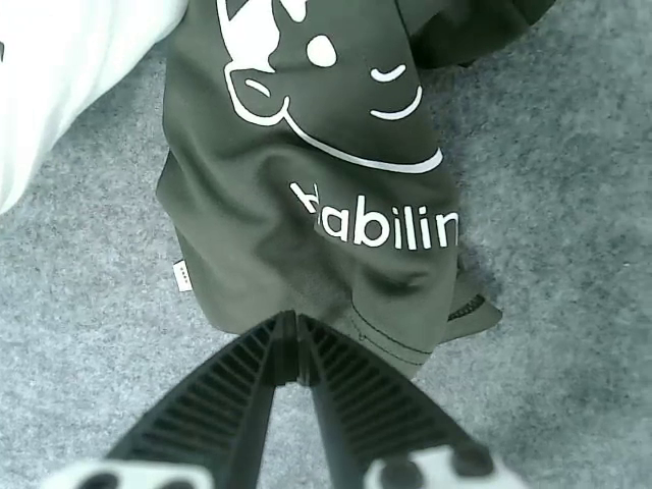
Query: Which of these two is further from the camera: pixel (x=591, y=201), pixel (x=285, y=16)?
Result: pixel (x=591, y=201)
Query: Estimate how far from the lens pixel (x=393, y=206) is. [centimetres]
Result: 15.4 centimeters
Query: Q: distance between pixel (x=393, y=206) and the plain white cloth shirt at pixel (x=72, y=72)? [centimetres]
Result: 10.4 centimeters
Query: Work out how far the plain white cloth shirt at pixel (x=72, y=72) is from the camera's viewpoint. [centimetres]
Result: 13.3 centimeters
Query: Find the depth of pixel (x=359, y=130). [centimetres]
Result: 14.8 centimeters
Query: Tell me the depth offset from pixel (x=237, y=167) to pixel (x=121, y=237). [centimetres]
Result: 3.0 centimeters
